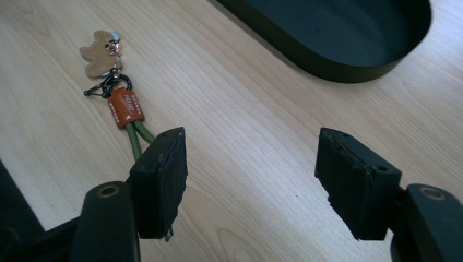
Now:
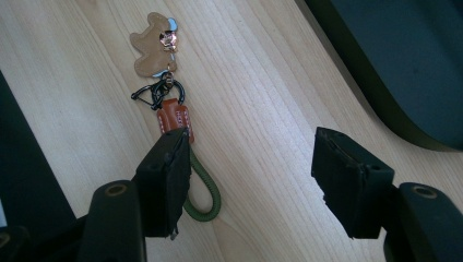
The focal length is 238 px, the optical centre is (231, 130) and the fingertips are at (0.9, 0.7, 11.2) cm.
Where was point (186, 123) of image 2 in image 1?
[135, 104]
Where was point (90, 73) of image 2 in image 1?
[46, 86]
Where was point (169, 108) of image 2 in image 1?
[118, 95]
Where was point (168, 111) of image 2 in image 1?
[118, 97]
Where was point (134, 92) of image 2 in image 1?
[87, 90]
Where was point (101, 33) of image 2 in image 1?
[54, 54]
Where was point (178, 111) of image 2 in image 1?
[126, 95]
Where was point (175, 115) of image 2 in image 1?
[123, 98]
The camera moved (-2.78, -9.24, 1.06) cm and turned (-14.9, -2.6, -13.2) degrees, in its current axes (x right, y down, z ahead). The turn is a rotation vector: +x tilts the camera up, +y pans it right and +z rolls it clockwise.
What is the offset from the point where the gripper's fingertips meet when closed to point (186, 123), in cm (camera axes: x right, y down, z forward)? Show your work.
In image 1: (135, 104)
Lens distortion: small
With the camera's turn undone = (135, 104) rotated by (14.9, 2.6, 13.2) degrees = (157, 18)
Shift in y = 18 − 123 = -105 px
Pixels from centre = 18 − 130 = -112 px
Depth = (focal length × move down − pixels from centre × move ahead) / shift = (238 × (-9.24) − (-112) × 1.06) / (-105) = (-2199.12 − (-118.72)) / (-105) = -2080.4 / (-105) = 19.8 cm
Right of the camera = (x − centre x) × depth / focal length = (186 − 231) × 19.8 / 238 = -3.7 cm
Down from the camera = (y − centre y) × depth / focal length = (123 − 130) × 19.8 / 238 = -0.6 cm
Offset = (right, down, depth) − fingertips = (-3.7, -0.6, 19.8) − (0.9, 0.7, 11.2) = (-4.6, -1.3, 8.6) cm
Between the fingers? no
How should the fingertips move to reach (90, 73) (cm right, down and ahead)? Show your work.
In image 1: (46, 86)
Lens distortion: small
With the camera's turn undone = (46, 86) rotated by (14.9, 2.6, 13.2) degrees = (67, -25)
Shift in y = -25 − 73 = -98 px
Pixels from centre = -25 − 130 = -155 px
Depth = (focal length × move down − pixels from centre × move ahead) / shift = (238 × (-9.24) − (-155) × 1.06) / (-98) = (-2199.12 − (-164.3)) / (-98) = -2034.82 / (-98) = 20.8 cm
Right of the camera = (x − centre x) × depth / focal length = (90 − 231) × 20.8 / 238 = -12.3 cm
Down from the camera = (y − centre y) × depth / focal length = (73 − 130) × 20.8 / 238 = -5.0 cm
Offset = (right, down, depth) − fingertips = (-12.3, -5.0, 20.8) − (0.9, 0.7, 11.2) = (-13.2, -5.7, 9.6) cm
Between the fingers? no
